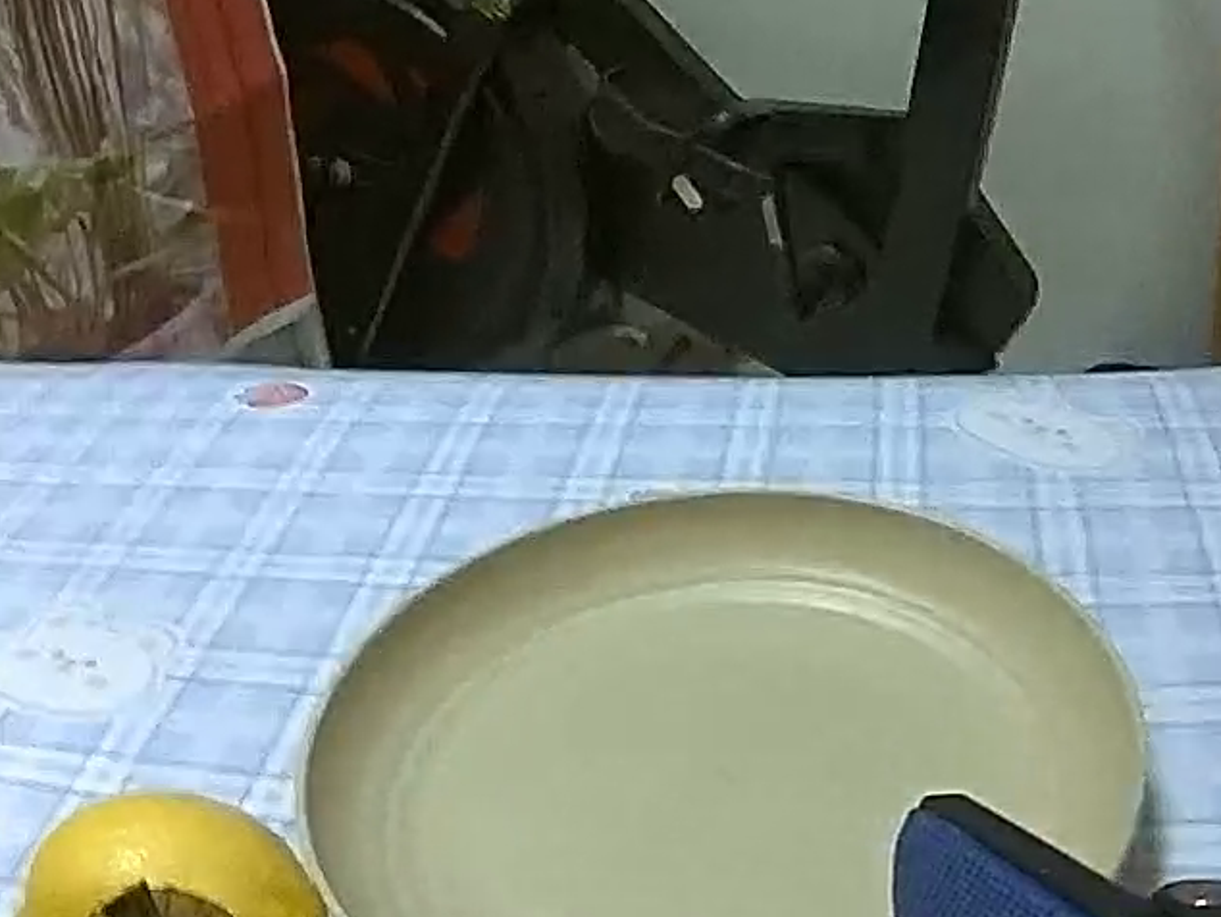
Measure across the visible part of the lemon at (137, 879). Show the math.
True size ≈ 6.0 cm
Opposite edges: (27, 871), (319, 893)
Size in pixels = √((319 - 27)² + (893 - 871)²) = 293 px
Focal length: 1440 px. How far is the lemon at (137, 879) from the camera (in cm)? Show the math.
Distance = focal length × true size / size in pixels = 1440 × 6.0 / 293 = 29.5 cm
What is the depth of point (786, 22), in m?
1.273
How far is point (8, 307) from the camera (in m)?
1.091
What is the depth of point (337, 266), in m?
1.391
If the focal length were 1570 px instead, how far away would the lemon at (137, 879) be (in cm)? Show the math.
Distance = focal length × true size / size in pixels = 1570 × 6.0 / 293 = 32.2 cm
